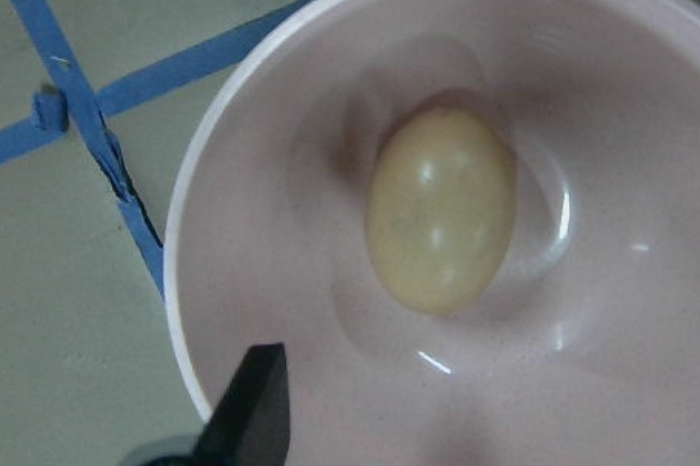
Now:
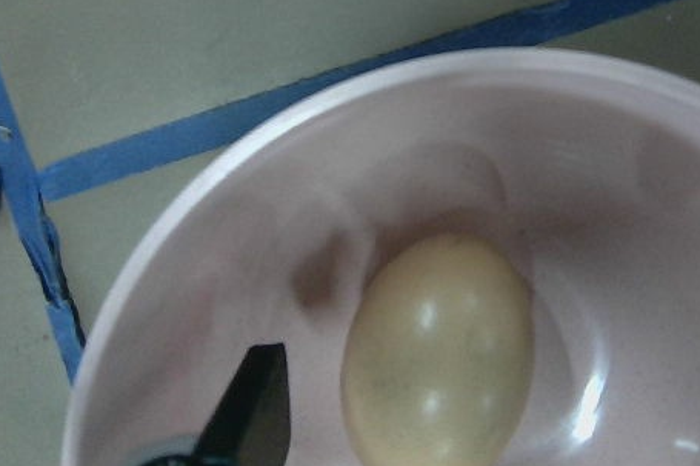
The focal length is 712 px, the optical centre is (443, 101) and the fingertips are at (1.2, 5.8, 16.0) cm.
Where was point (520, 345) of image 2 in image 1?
[503, 189]
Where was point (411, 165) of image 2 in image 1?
[404, 56]
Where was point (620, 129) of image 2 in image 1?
[574, 12]
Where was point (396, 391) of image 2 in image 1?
[408, 228]
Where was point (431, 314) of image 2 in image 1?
[430, 169]
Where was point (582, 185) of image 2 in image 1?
[545, 62]
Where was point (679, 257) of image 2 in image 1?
[628, 114]
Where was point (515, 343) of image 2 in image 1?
[498, 188]
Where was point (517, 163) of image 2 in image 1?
[491, 48]
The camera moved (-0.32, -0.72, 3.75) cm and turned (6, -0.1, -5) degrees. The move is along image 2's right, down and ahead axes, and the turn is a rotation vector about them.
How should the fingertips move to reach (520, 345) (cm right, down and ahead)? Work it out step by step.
Same point in image 1: (503, 189)
Lens distortion: small
Corrected for the turn = (503, 189) rotated by (-6, 0.1, 5) degrees = (494, 271)
Shift in y = 271 - 345 = -74 px
Pixels from centre = 271 - 101 = 170 px
Depth = (focal length × move down - pixels from centre × move ahead) / shift = (712 × (-0.72) - 170 × 3.75) / (-74) = (-512.64 - 637.5) / (-74) = -1150.14 / (-74) = 15.5 cm
Right of the camera = (x - centre x) × depth / focal length = (520 - 443) × 15.5 / 712 = 1.7 cm
Down from the camera = (y - centre y) × depth / focal length = (345 - 101) × 15.5 / 712 = 5.3 cm
From the fingertips = (right, down, depth) - fingertips = (1.7, 5.3, 15.5) - (1.2, 5.8, 16.0) = (0.5, -0.5, -0.5) cm
Between the fingers? yes
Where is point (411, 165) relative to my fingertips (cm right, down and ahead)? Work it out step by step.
Same point in image 1: (404, 56)
Lens distortion: small
Corrected for the turn = (404, 56) rotated by (-6, 0.1, 5) degrees = (406, 127)
Shift in y = 127 - 165 = -38 px
Pixels from centre = 127 - 101 = 26 px
Depth = (focal length × move down - pixels from centre × move ahead) / shift = (712 × (-0.72) - 26 × 3.75) / (-38) = (-512.64 - 97.5) / (-38) = -610.14 / (-38) = 16.1 cm
Right of the camera = (x - centre x) × depth / focal length = (411 - 443) × 16.1 / 712 = -0.7 cm
Down from the camera = (y - centre y) × depth / focal length = (165 - 101) × 16.1 / 712 = 1.4 cm
From the fingertips = (right, down, depth) - fingertips = (-0.7, 1.4, 16.1) - (1.2, 5.8, 16.0) = (-1.9, -4.4, 0.1) cm
Between the fingers? no
